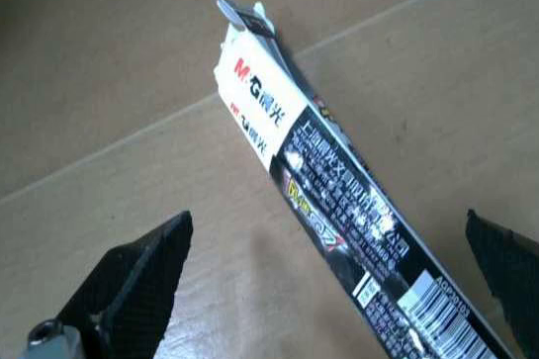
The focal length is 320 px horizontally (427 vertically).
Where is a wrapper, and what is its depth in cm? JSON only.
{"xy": [377, 244], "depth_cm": 12.6}
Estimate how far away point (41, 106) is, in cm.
18.0
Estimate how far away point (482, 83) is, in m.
0.184
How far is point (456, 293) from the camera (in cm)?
11.9
